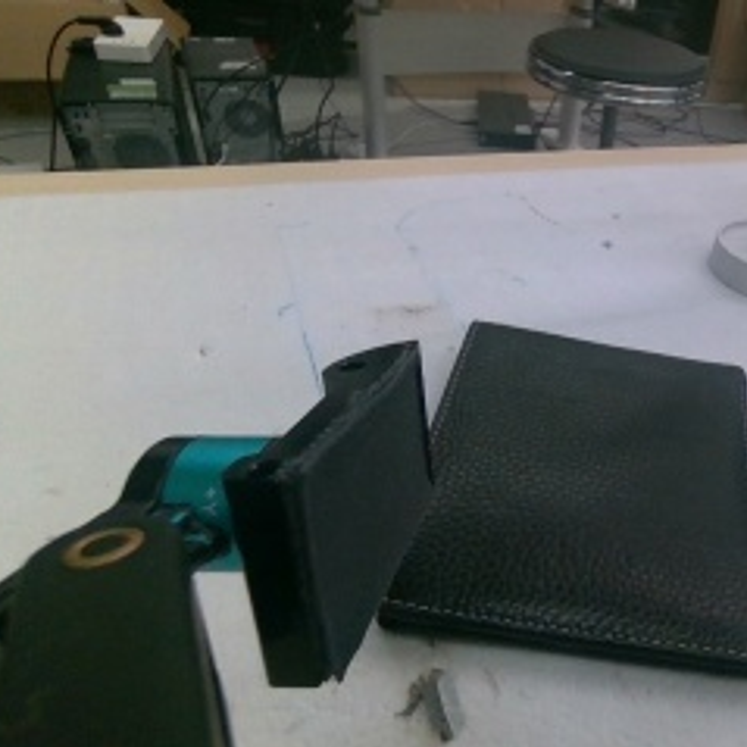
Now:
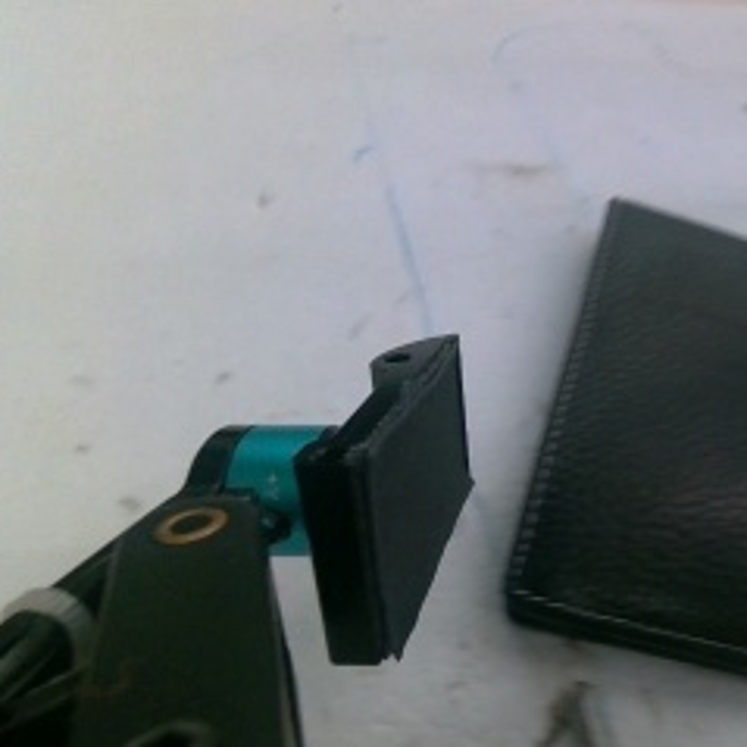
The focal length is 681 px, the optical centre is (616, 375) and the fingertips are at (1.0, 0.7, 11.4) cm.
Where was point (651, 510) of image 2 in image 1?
[502, 537]
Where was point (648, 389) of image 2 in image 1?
[502, 453]
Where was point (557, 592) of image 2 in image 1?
[424, 598]
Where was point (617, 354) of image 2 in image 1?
[471, 430]
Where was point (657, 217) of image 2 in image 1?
[509, 330]
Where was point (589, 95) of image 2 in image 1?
[472, 249]
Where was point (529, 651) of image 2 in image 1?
[397, 651]
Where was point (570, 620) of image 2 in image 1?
[433, 619]
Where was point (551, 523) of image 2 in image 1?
[421, 551]
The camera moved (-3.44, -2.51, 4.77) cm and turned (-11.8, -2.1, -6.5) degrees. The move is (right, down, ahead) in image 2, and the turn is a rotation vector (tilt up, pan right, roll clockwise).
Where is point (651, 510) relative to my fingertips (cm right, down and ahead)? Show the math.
Same point in image 1: (502, 537)
Lens distortion: small
Corrected for the turn = (502, 537) rotated by (11.8, 2.1, 6.5) degrees = (521, 382)
Parallax in x = 521 - 651 = -130 px
Pixels from centre = 521 - 616 = -95 px
Depth = (focal length × move right - pixels from centre × move ahead) / parallax = (681 × (-3.44) - (-95) × 4.77) / (-130) = (-2342.64 - (-453.15)) / (-130) = -1889.49 / (-130) = 14.5 cm
Right of the camera = (x - centre x) × depth / focal length = (651 - 616) × 14.5 / 681 = 0.7 cm
Down from the camera = (y - centre y) × depth / focal length = (510 - 375) × 14.5 / 681 = 2.9 cm
From the fingertips = (right, down, depth) - fingertips = (0.7, 2.9, 14.5) - (1.0, 0.7, 11.4) = (-0.3, 2.2, 3.1) cm
Would closing now pinch that exact spot? no
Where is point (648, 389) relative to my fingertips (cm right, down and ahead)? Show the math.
Same point in image 1: (502, 453)
Lens distortion: small
Corrected for the turn = (502, 453) rotated by (11.8, 2.1, 6.5) degrees = (528, 301)
Parallax in x = 528 - 648 = -120 px
Pixels from centre = 528 - 616 = -88 px
Depth = (focal length × move right - pixels from centre × move ahead) / parallax = (681 × (-3.44) - (-88) × 4.77) / (-120) = (-2342.64 - (-419.76)) / (-120) = -1922.88 / (-120) = 16.0 cm
Right of the camera = (x - centre x) × depth / focal length = (648 - 616) × 16.0 / 681 = 0.8 cm
Down from the camera = (y - centre y) × depth / focal length = (389 - 375) × 16.0 / 681 = 0.3 cm
From the fingertips = (right, down, depth) - fingertips = (0.8, 0.3, 16.0) - (1.0, 0.7, 11.4) = (-0.2, -0.4, 4.6) cm
Would closing now pinch that exact spot? no
